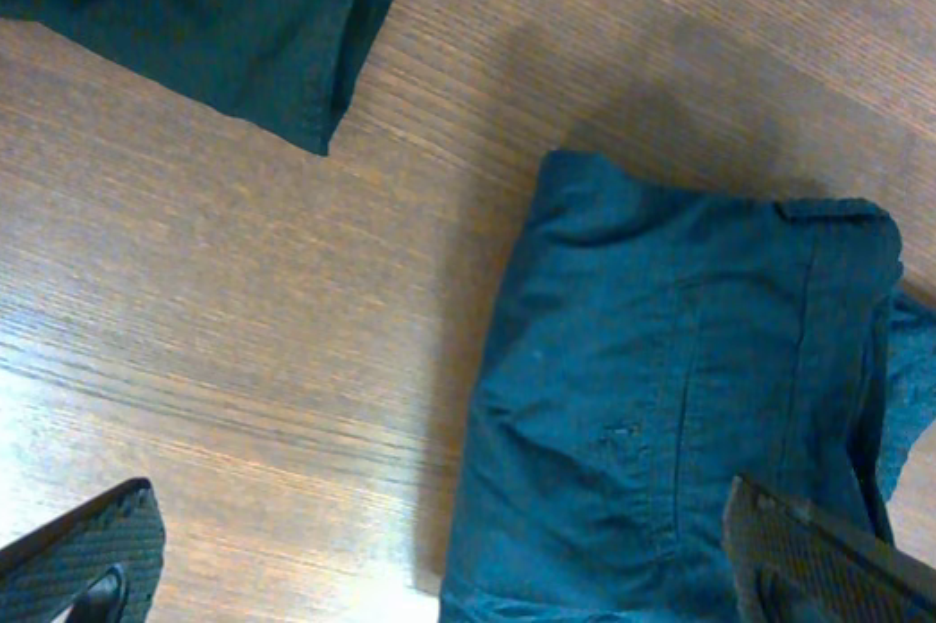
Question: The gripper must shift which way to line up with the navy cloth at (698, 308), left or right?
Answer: right

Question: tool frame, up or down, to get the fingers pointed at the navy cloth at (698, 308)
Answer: down

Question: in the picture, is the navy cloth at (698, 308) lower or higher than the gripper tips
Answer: higher

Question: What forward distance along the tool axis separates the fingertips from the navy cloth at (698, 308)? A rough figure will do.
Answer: 16 centimeters

